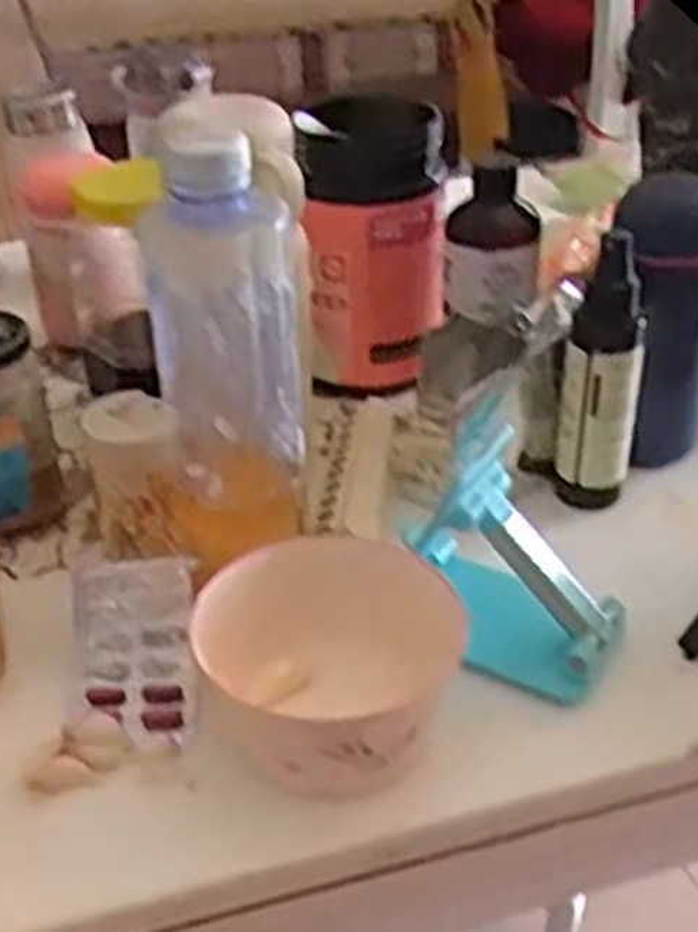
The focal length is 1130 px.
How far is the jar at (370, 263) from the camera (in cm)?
71.3
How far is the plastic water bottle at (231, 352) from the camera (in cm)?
49.0
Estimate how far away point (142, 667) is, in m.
0.505
